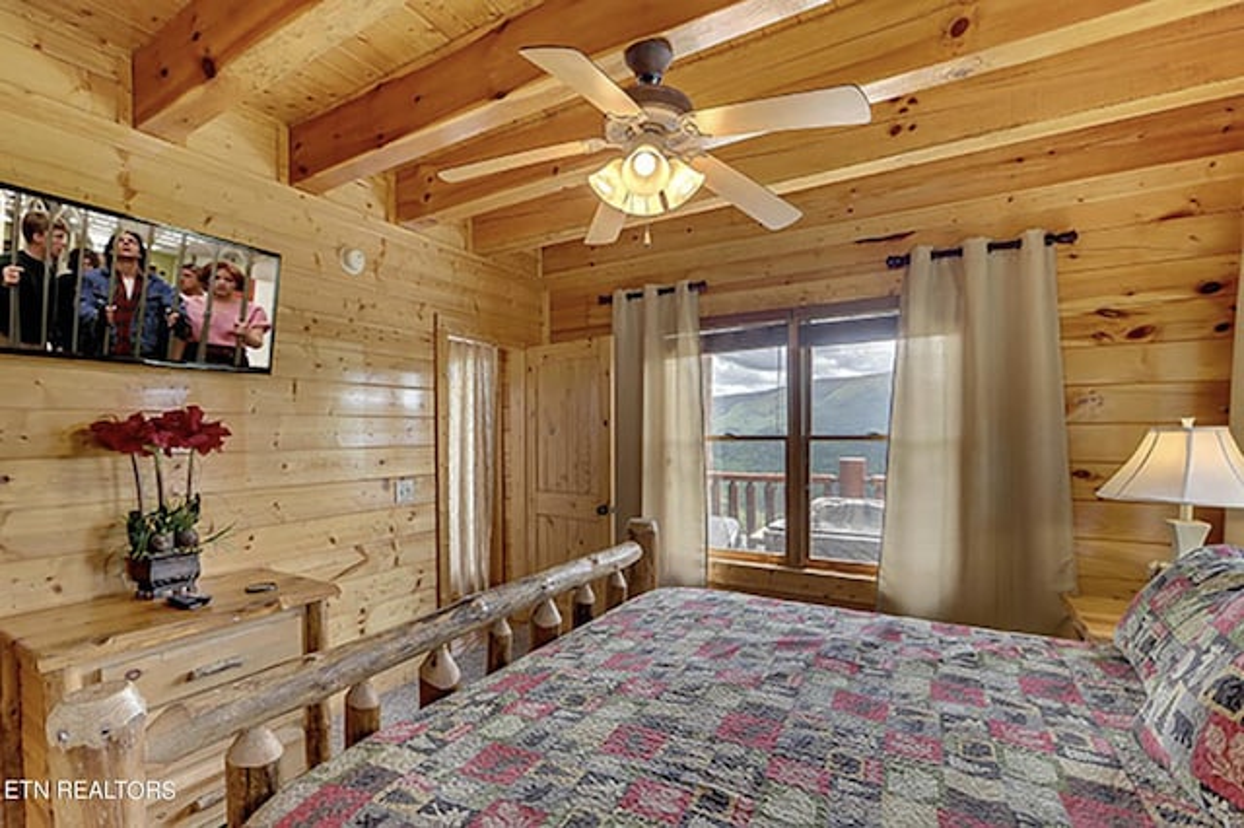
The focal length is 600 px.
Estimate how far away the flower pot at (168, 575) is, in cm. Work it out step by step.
Opposite edges: (127, 574), (201, 567)
Real size: about 25.5 cm
Size in the image = sqrt((201 - 127)^2 + (574 - 567)^2) = 74 px
Depth = focal length * real size / size in the image = 600 * 25.5 / 74 = 206.8 cm
